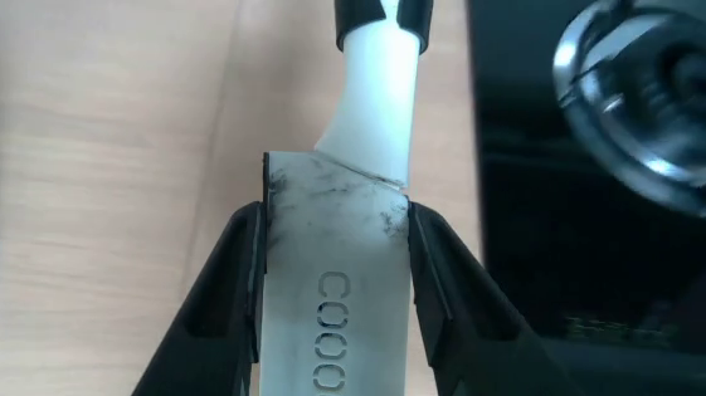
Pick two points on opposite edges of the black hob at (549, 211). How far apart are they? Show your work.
Physical size ≈ 13.2 cm
Endpoints: (482, 216), (663, 205)
Apparent size = √((663 − 482)² + (216 − 205)²) = 181 px
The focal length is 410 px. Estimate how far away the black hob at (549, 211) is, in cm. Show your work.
Distance = focal length × physical size / apparent size = 410 × 13.2 / 181 = 29.9 cm
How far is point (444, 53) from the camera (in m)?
0.328
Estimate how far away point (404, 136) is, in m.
0.164
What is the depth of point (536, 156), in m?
0.300
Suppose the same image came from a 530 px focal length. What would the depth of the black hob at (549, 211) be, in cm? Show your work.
Distance = focal length × physical size / apparent size = 530 × 13.2 / 181 = 38.7 cm
